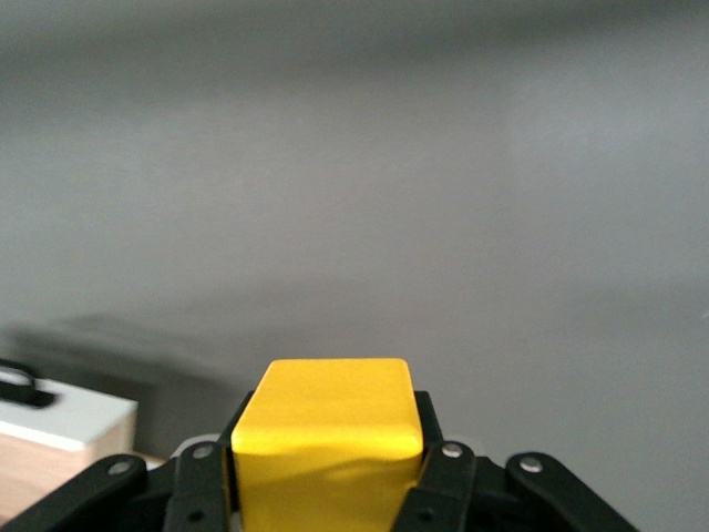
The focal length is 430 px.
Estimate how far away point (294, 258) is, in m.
0.514
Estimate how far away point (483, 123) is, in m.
0.455
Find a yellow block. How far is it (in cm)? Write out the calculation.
Position in the image: (328, 440)
Opposite edges: (233, 445), (422, 445)
Apparent size = 422 − 233 = 189 px
True size ≈ 4.8 cm
Depth = focal length × true size / apparent size = 430 × 4.8 / 189 = 10.9 cm
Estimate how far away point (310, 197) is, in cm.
49.4
